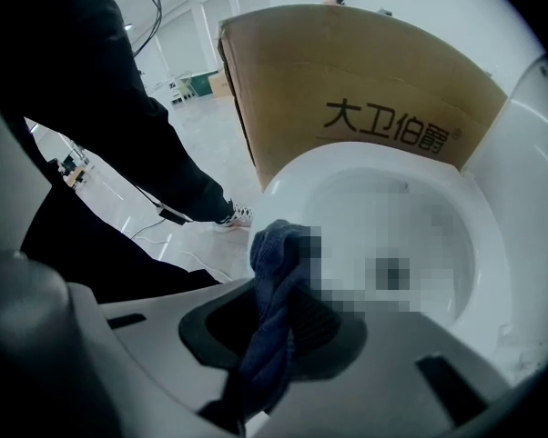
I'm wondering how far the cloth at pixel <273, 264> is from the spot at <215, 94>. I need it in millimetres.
3135 millimetres
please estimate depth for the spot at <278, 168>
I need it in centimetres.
46.2 centimetres
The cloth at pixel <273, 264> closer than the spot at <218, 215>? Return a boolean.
true
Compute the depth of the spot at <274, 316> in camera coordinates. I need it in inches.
3.4 inches
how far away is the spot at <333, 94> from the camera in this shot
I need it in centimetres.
22.1 centimetres
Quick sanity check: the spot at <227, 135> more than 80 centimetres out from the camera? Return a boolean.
true
